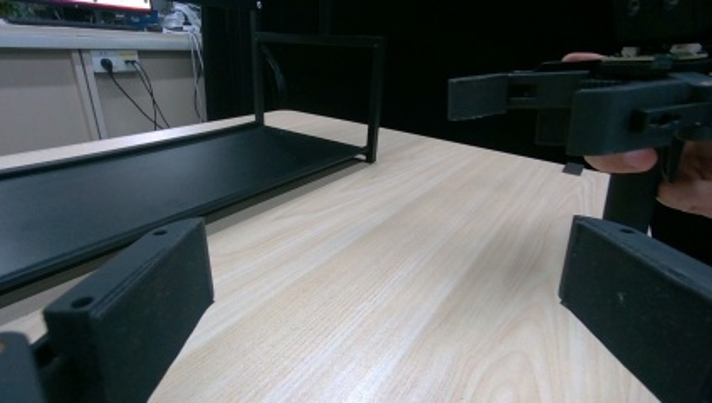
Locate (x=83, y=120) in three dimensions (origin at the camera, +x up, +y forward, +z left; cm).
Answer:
(31.0, 136.9, 103.4)

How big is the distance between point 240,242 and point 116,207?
10.2 centimetres

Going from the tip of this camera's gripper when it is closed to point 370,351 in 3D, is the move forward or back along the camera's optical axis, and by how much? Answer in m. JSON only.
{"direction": "forward", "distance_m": 0.043}

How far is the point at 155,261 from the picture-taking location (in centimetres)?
7.0

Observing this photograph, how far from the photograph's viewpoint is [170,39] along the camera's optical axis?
4.925ft

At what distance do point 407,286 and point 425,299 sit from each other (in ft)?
0.046

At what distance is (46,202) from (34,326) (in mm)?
140

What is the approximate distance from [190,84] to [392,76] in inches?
40.38

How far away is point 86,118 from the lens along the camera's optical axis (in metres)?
1.373

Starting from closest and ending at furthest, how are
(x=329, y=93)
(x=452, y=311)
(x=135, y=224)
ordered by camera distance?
(x=452, y=311)
(x=135, y=224)
(x=329, y=93)

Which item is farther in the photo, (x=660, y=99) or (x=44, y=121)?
(x=44, y=121)

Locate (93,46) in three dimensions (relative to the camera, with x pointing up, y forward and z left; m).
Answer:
(0.564, 1.309, 0.952)

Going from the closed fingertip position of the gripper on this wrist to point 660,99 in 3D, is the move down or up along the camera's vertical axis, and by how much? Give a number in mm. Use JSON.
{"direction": "up", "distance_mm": 46}

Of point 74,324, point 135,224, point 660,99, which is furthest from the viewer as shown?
point 135,224

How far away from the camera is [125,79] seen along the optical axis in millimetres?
1428

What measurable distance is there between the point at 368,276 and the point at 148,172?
0.235 meters

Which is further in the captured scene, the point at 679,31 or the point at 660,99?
the point at 679,31

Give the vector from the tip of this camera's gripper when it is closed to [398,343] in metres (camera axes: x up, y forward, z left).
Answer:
(-0.055, 0.048, -0.009)

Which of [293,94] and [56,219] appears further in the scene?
[293,94]

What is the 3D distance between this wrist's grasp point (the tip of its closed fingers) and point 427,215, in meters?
0.177

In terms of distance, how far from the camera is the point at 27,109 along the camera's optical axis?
1247 mm

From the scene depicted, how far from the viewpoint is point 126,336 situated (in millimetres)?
61

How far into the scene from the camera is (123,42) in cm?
138.1

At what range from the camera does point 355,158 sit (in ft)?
1.349

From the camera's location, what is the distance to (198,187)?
11.75 inches

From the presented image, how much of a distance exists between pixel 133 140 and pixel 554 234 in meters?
0.459

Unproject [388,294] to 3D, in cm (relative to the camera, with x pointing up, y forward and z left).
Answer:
(-4.9, 19.3, -1.7)
